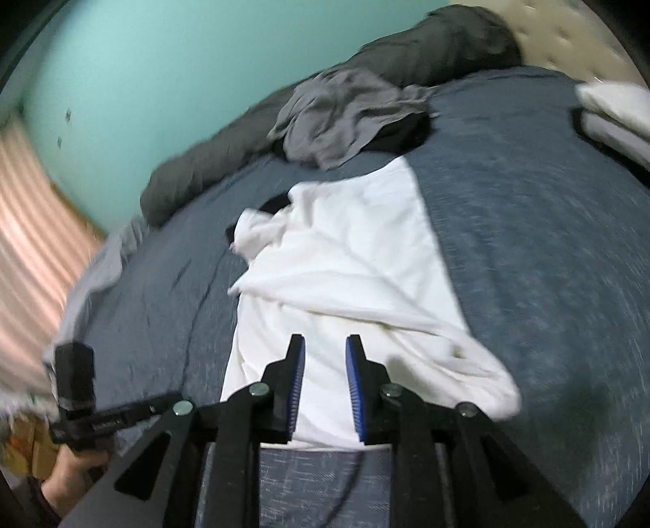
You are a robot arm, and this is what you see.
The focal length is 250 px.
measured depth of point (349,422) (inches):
5.8
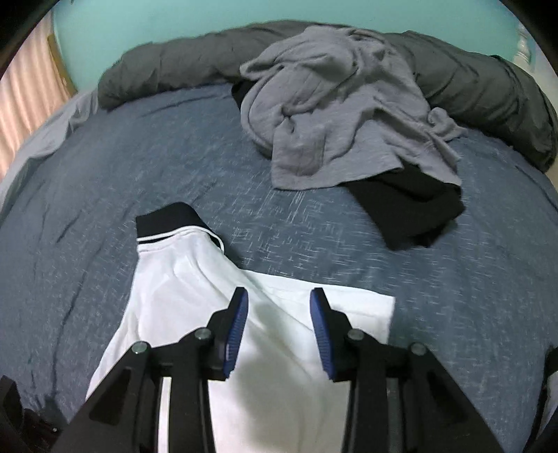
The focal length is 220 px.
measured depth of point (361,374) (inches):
2.3
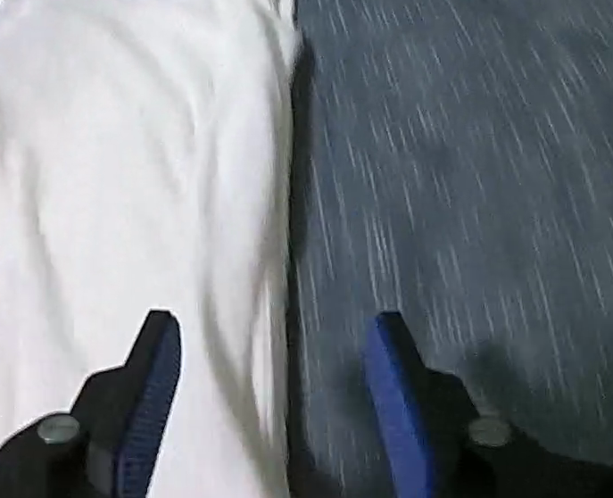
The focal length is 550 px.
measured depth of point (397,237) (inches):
8.1
